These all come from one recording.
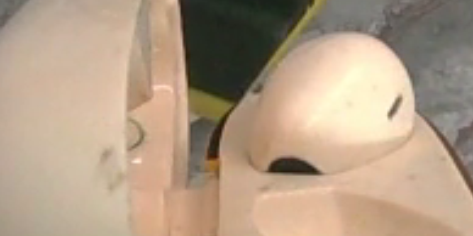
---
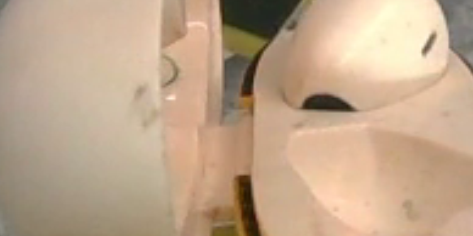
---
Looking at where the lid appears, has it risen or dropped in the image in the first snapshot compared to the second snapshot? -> dropped
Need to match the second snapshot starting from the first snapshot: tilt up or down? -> down
